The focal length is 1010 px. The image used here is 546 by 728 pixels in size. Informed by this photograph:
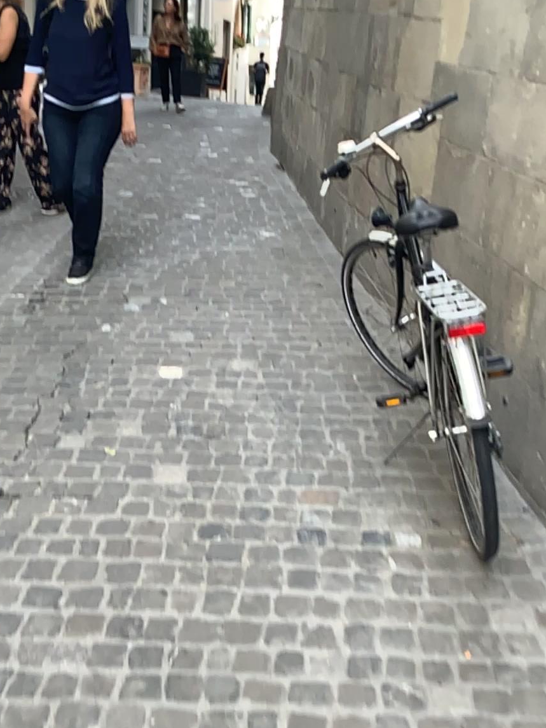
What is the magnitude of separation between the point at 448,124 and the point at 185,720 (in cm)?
268

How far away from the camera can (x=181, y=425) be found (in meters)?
3.59

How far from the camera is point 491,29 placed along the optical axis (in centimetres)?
361

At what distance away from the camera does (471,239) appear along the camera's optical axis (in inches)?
146

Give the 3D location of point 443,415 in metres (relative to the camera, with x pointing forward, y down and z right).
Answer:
(3.11, 0.16, 0.53)

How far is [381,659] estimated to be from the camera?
2377 millimetres

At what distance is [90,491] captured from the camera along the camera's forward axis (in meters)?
3.12

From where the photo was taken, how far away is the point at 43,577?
266 cm

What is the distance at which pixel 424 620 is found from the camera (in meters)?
2.52

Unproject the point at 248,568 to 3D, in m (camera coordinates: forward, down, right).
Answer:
(2.73, 0.55, -0.07)

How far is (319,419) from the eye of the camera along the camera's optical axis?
12.0 feet

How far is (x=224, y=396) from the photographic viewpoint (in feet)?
12.6

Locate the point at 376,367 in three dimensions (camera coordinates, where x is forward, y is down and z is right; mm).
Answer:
(4131, 16, 427)

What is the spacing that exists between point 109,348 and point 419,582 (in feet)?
6.71
